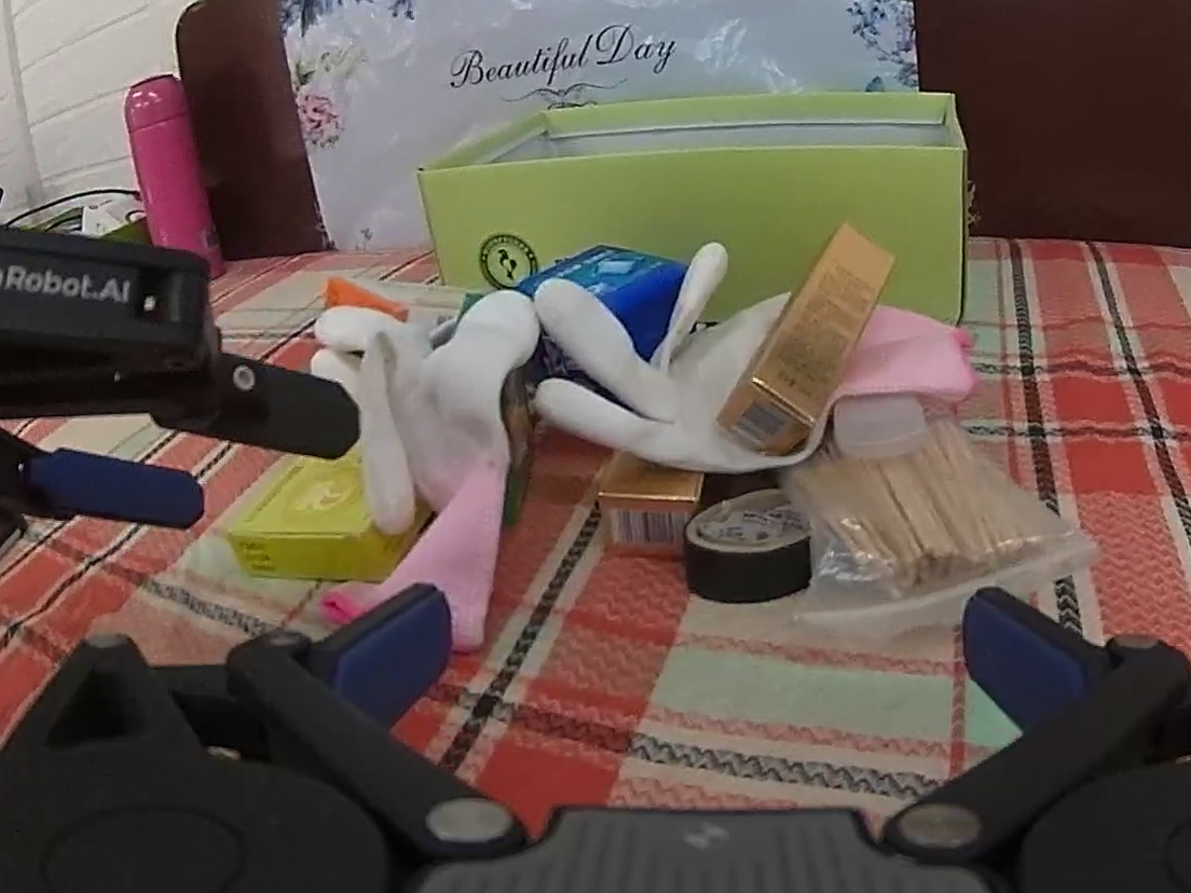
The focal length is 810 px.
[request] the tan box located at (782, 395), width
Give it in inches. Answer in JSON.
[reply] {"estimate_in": 1.0}
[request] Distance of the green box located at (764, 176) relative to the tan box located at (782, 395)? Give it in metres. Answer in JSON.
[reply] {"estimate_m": 0.150}
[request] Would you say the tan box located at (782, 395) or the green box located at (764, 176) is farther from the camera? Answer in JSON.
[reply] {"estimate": "green box"}
